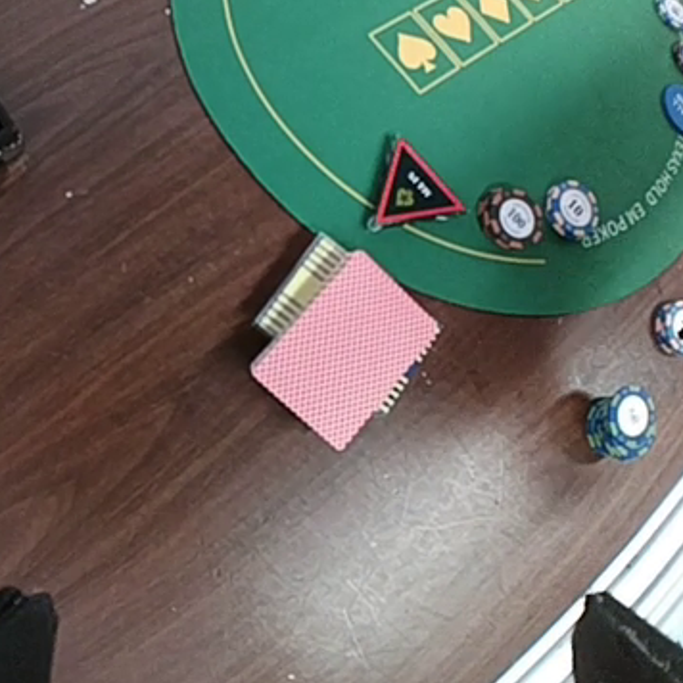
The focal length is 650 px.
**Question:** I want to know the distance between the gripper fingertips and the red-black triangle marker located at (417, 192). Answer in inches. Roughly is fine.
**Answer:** My estimate: 13 inches.

